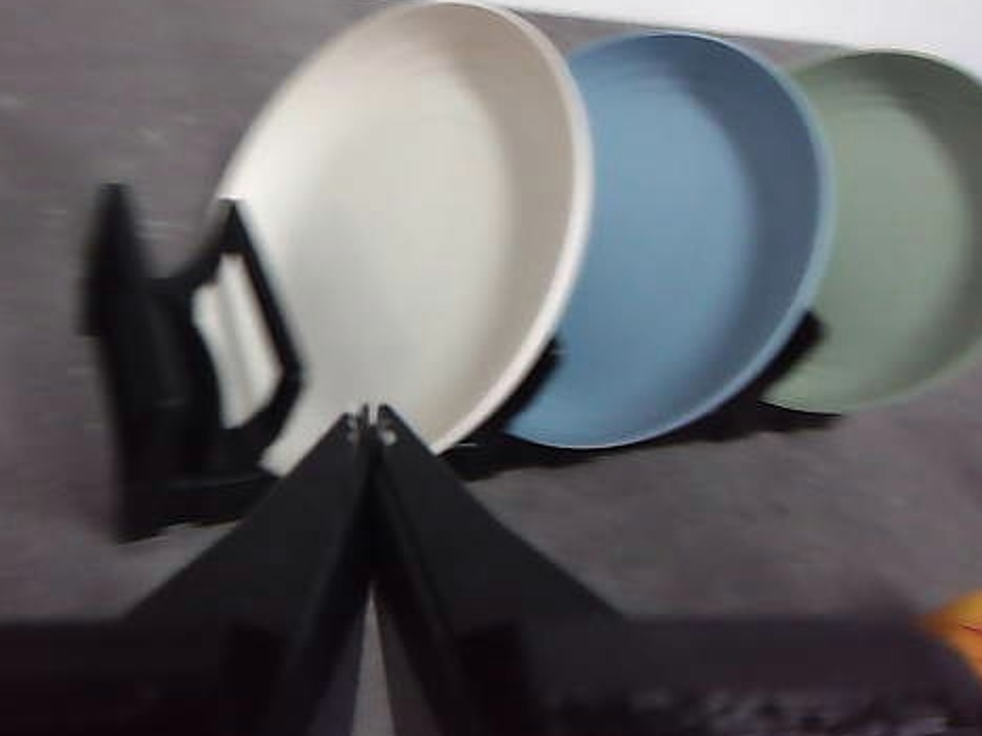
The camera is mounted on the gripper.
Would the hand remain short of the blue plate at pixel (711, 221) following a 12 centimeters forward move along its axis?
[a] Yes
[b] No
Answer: [a]
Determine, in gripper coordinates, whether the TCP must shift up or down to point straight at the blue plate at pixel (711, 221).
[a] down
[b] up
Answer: [a]
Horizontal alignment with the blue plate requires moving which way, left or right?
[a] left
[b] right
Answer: [b]
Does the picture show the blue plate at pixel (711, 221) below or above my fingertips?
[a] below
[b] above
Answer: [b]
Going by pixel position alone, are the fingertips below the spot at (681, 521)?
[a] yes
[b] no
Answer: [b]
